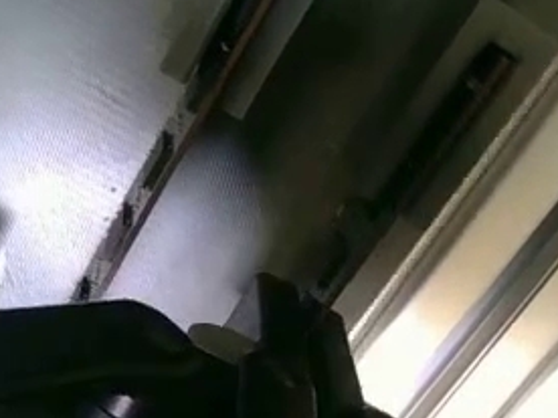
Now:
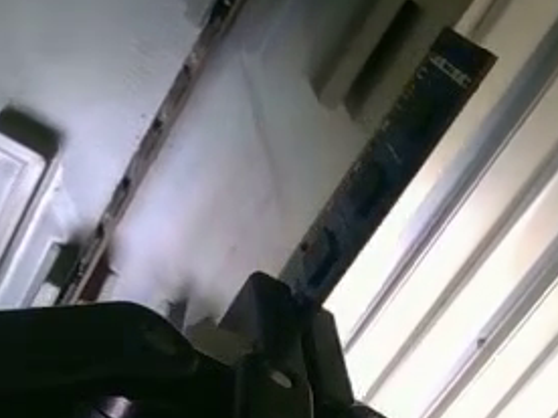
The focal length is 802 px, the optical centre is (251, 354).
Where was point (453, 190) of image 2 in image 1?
[527, 290]
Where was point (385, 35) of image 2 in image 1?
[450, 96]
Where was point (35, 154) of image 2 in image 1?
out of view
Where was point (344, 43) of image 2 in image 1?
[388, 100]
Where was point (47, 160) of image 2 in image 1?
out of view
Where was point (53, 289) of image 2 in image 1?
out of view
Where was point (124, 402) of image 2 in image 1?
on the gripper
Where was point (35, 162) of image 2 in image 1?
out of view
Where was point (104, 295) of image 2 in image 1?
out of view
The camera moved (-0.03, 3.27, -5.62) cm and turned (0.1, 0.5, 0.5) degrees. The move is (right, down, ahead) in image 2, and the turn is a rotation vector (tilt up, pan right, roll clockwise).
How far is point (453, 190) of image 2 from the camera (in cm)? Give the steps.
Same point in image 1: (527, 290)
Lens distortion: small
Corrected for the turn = (527, 290) rotated by (-0.1, -0.5, -0.5) degrees = (519, 289)
Shift in y = 289 - 190 = 99 px
Pixels from centre = 289 - 354 = -65 px
Depth = (focal length * move down - pixels from centre * move ahead) / shift = (802 * 3.27 - (-65) * (-5.62)) / 99 = (2622.54 - 365.3) / 99 = 2257.24 / 99 = 22.8 cm
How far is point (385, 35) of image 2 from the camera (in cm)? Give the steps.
Same point in image 1: (450, 96)
Lens distortion: small
Corrected for the turn = (450, 96) rotated by (-0.1, -0.5, -0.5) degrees = (440, 96)
Shift in y = 96 - 35 = 61 px
Pixels from centre = 96 - 354 = -258 px
Depth = (focal length * move down - pixels from centre * move ahead) / shift = (802 * 3.27 - (-258) * (-5.62)) / 61 = (2622.54 - 1449.96) / 61 = 1172.58 / 61 = 19.2 cm
